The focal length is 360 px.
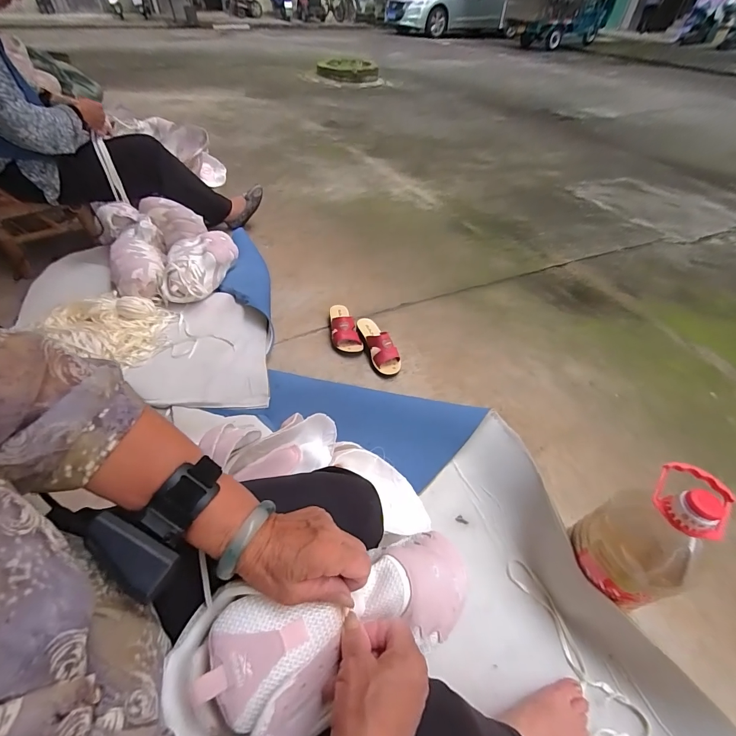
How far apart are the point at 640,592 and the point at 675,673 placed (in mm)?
159

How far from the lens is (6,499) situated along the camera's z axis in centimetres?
19.3

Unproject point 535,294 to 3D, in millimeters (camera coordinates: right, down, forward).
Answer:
(636, -278, 1375)

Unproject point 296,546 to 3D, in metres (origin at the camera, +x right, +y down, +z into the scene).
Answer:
(-0.057, 0.141, 0.285)

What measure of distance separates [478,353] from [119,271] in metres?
1.114

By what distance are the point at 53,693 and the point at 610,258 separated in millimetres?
2129

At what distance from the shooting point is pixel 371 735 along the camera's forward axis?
217 mm

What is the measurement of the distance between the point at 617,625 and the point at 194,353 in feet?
3.650

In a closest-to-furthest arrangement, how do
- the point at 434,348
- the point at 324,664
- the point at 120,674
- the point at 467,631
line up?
the point at 120,674
the point at 324,664
the point at 467,631
the point at 434,348

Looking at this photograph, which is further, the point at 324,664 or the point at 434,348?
the point at 434,348

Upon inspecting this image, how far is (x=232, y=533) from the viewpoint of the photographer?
0.283 meters

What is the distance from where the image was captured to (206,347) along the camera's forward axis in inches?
41.39

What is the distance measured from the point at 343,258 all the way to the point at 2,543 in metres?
1.415

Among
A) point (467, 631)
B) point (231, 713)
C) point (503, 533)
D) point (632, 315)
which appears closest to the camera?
point (231, 713)

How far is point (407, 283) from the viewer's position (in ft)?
4.573

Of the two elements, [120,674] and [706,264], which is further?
[706,264]

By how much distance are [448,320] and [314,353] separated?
0.477 meters

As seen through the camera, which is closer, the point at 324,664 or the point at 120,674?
the point at 120,674

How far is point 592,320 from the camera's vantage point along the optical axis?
1.319 metres

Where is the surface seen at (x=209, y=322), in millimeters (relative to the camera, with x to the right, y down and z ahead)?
(-497, -144, 1135)

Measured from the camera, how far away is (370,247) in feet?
5.199

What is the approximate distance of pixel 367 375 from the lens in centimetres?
106.0

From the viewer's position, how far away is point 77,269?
122.9 centimetres
